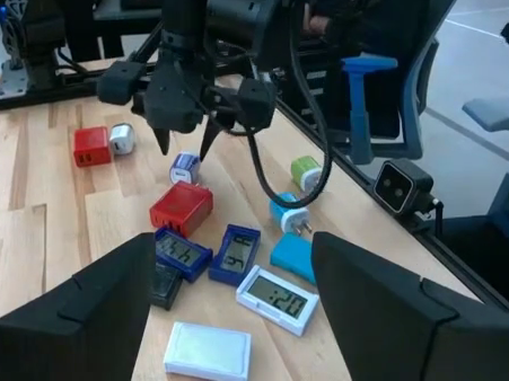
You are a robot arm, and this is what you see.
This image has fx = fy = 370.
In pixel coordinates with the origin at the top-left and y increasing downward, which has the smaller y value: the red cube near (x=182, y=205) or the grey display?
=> the red cube
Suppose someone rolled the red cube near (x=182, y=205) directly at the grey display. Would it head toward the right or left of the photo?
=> right
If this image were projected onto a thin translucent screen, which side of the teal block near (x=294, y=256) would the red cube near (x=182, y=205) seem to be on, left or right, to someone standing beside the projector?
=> left
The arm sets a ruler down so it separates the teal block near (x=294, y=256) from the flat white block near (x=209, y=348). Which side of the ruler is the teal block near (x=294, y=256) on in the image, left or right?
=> right
